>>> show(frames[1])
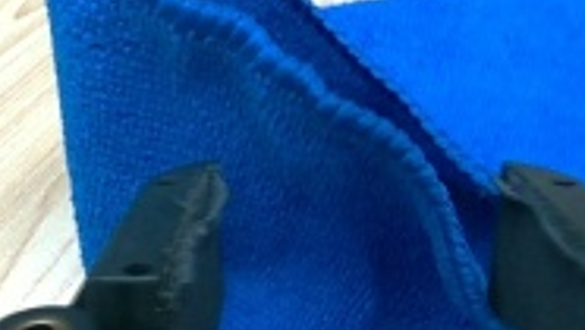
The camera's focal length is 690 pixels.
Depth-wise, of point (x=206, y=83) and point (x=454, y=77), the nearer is point (x=206, y=83).
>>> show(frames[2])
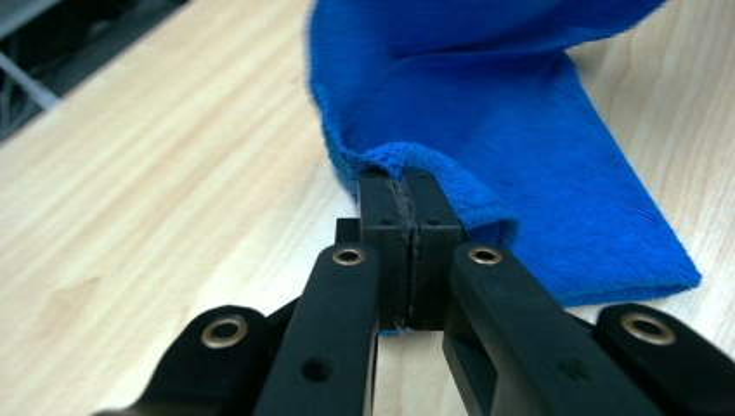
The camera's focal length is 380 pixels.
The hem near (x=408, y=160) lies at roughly 14 centimeters from the camera.
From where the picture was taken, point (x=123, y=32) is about 172 centimeters away.
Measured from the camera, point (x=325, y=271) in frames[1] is 13 centimeters away.
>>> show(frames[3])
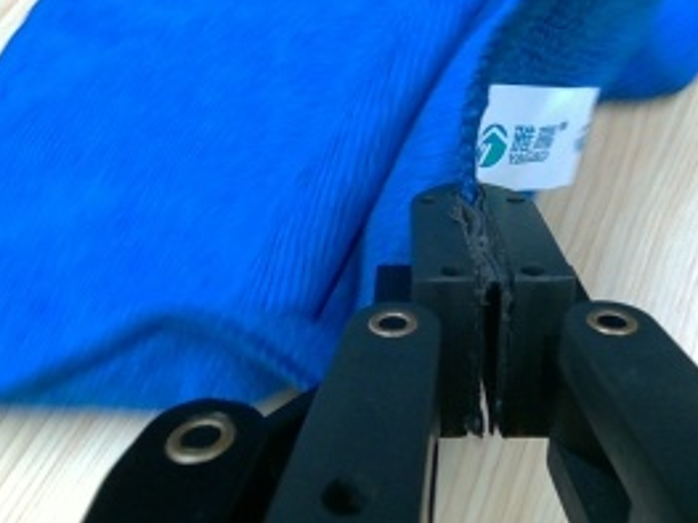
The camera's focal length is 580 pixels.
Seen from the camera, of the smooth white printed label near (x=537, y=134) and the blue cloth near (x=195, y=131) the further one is the blue cloth.
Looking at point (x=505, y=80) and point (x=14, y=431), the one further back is point (x=14, y=431).
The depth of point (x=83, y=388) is 15 centimeters.
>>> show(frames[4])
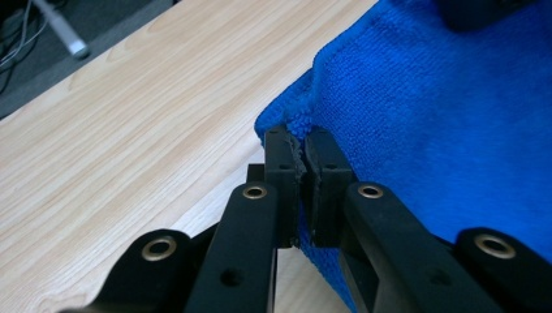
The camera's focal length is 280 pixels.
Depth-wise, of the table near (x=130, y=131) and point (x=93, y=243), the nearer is point (x=93, y=243).
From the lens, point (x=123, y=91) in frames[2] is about 30 centimeters away.
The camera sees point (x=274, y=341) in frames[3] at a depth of 13 centimeters.
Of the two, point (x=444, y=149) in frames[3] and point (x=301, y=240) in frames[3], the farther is point (x=301, y=240) in frames[3].
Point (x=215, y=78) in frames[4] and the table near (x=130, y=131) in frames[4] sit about 8 centimeters from each other.
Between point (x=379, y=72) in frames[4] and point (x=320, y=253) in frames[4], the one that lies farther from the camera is point (x=379, y=72) in frames[4].
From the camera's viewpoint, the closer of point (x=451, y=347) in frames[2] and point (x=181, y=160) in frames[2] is point (x=451, y=347) in frames[2].
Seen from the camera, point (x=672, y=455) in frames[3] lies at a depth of 5 centimeters.
